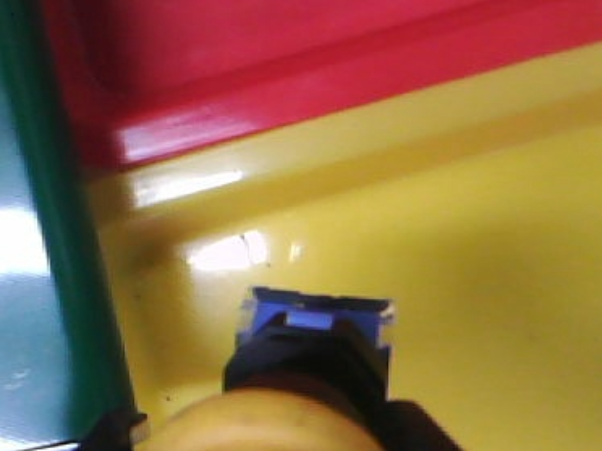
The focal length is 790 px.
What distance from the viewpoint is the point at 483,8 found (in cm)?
25.9

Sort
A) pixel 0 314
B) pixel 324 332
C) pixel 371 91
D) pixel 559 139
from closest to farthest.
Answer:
pixel 324 332 < pixel 0 314 < pixel 371 91 < pixel 559 139

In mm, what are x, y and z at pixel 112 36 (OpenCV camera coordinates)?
(-64, -64, 269)

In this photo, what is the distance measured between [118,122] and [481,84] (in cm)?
10.9

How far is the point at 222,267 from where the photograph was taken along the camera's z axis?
0.27m

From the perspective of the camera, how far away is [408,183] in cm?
26.8

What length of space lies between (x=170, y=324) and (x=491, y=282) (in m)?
0.11

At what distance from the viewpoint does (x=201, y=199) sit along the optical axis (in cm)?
24.3

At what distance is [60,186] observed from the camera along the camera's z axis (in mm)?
204

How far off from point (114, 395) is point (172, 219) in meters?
0.06

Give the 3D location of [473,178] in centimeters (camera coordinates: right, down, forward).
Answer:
(5.7, -1.5, 26.8)

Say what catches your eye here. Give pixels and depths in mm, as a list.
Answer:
- yellow tray (581, 286): 269 mm

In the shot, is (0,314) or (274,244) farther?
(274,244)

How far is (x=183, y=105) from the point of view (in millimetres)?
244

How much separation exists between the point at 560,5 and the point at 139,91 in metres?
0.13

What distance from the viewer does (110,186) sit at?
240mm

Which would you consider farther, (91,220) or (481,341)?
(481,341)

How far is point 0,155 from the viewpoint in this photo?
0.20 meters
